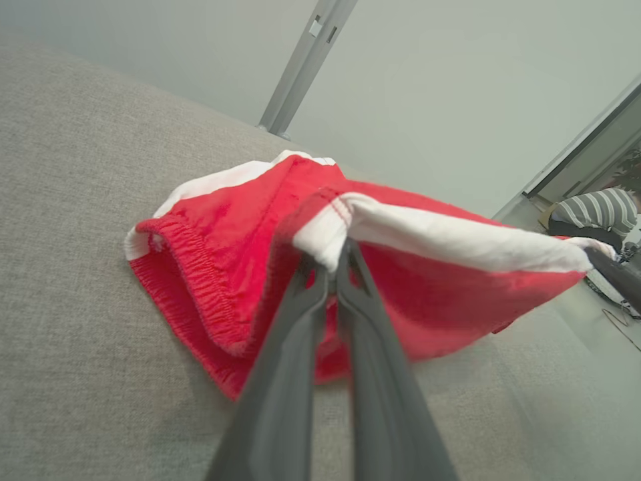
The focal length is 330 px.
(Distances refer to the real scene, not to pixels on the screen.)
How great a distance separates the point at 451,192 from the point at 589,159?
148.94 inches

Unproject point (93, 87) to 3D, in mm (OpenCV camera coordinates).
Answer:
(-203, -137, 279)

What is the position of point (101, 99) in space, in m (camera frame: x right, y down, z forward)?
(-0.189, -0.122, 0.272)

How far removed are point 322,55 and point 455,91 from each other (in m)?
0.371

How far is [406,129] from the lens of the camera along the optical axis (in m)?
0.835

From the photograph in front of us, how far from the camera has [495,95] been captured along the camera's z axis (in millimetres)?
850

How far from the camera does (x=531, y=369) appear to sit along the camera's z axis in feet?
1.139

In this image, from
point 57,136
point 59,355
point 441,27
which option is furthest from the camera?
point 441,27

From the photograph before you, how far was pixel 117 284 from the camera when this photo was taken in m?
0.169

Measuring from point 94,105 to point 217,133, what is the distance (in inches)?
4.26

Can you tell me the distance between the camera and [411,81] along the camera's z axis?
0.747m

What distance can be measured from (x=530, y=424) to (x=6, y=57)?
537mm

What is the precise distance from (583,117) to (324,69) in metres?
0.905

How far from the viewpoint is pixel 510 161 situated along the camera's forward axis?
1.049 meters

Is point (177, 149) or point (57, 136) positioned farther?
point (177, 149)

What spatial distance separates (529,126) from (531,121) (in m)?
0.016

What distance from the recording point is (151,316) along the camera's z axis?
168mm

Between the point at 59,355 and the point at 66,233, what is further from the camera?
the point at 66,233

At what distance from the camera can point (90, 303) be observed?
0.155 metres

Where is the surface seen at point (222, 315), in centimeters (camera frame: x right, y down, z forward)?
(-5.2, 4.0, 17.2)

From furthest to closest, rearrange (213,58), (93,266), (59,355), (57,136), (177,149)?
1. (213,58)
2. (177,149)
3. (57,136)
4. (93,266)
5. (59,355)

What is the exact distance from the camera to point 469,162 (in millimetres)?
994
